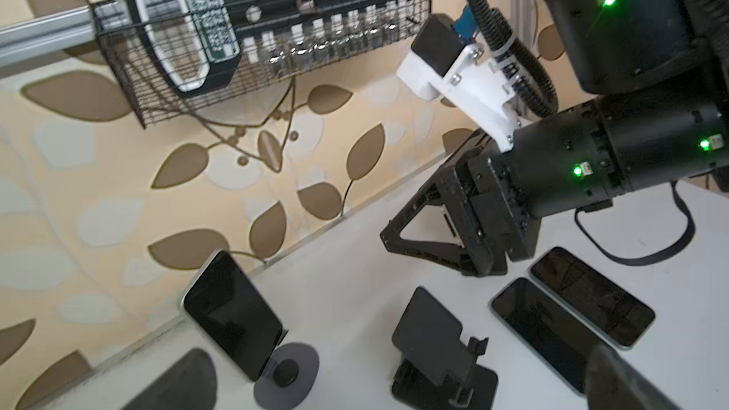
(1) If this photo were printed as a transparency, would the flat phone at (547, 337) appear on the right or left when viewed face-up?
[a] left
[b] right
Solution: b
(2) If the goal is to get the flat phone at (547, 337) farther from the photo's vertical midline, should I tap its left or right side?
[a] left
[b] right
Solution: a
